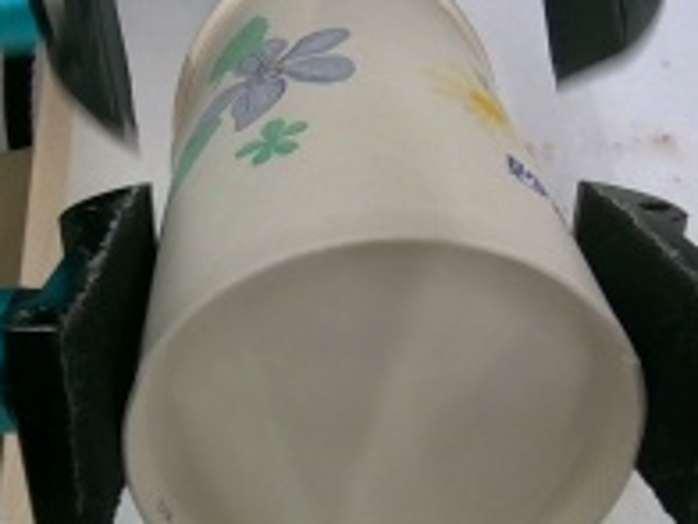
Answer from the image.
Judging by depth only, is the spot at x=279, y=176 nearer to the viewer than the spot at x=568, y=19? (yes/no) yes
How far does the camera sit from the spot at x=389, y=490? 0.079 m
The spot at x=147, y=40: how much farther than the spot at x=468, y=436? 0.221 m
Check if the spot at x=642, y=418 is closer to camera than the spot at x=201, y=133. (yes/no) yes
Estimate, in the real 3D scene, the distance from the spot at x=468, y=436 to the spot at x=642, y=418. 0.017 m
How much distance lies between the spot at x=279, y=176 and the spot at x=147, y=40, point to point? 0.242 m
